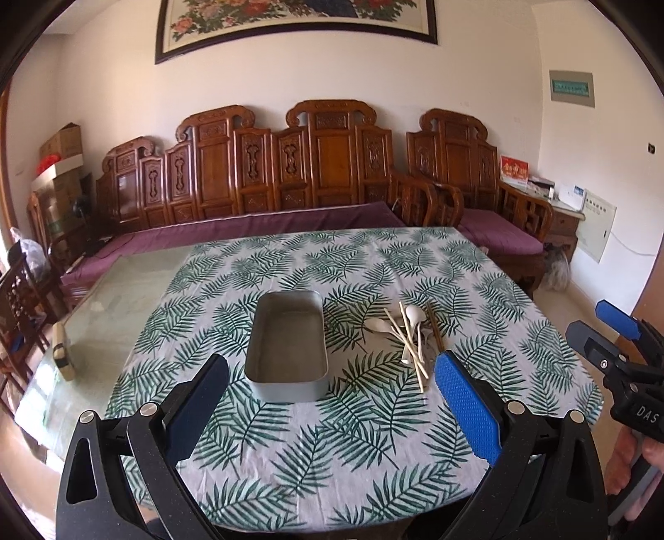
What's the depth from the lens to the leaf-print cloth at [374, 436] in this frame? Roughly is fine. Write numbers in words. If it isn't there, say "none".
thirty centimetres

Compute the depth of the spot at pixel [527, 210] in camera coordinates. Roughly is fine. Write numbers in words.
one hundred fifteen centimetres

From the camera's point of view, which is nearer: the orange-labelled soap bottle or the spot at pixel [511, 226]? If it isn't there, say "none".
none

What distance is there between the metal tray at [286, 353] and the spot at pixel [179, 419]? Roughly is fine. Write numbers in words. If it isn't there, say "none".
thirty-seven centimetres

